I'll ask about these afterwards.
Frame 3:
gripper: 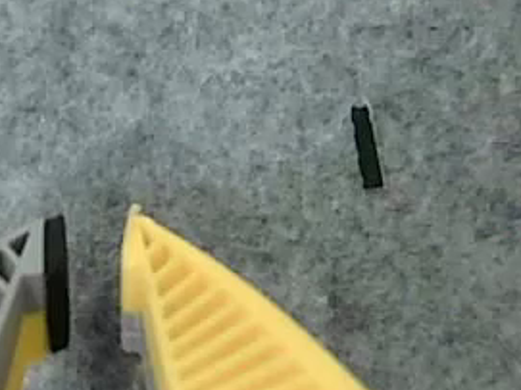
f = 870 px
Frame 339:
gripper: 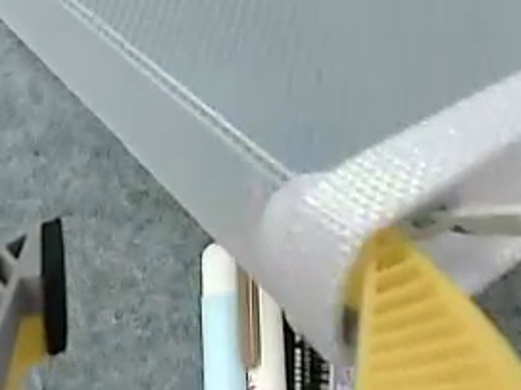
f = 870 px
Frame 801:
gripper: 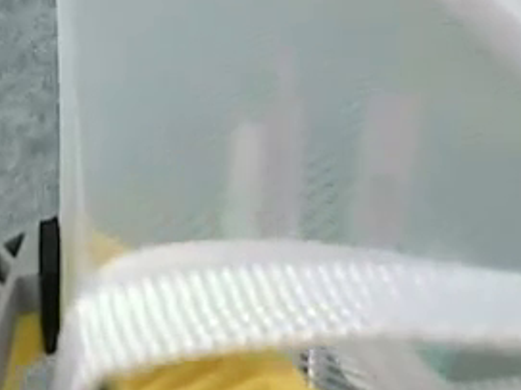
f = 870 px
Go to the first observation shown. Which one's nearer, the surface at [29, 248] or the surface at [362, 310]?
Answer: surface at [29, 248]
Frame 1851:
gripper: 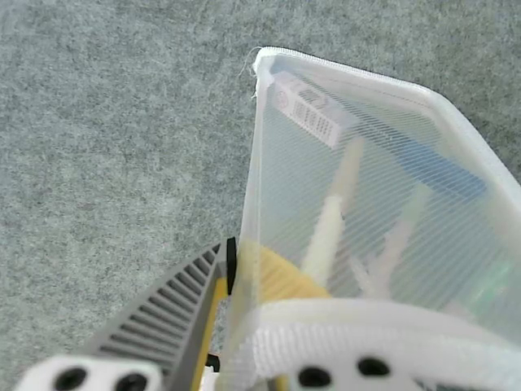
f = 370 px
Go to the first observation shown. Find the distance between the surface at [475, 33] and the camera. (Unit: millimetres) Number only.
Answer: 141
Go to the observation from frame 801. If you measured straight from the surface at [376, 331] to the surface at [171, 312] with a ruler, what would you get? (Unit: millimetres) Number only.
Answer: 23
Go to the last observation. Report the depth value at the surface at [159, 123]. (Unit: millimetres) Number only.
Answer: 216
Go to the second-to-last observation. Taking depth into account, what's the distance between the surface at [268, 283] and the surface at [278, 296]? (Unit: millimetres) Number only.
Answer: 2
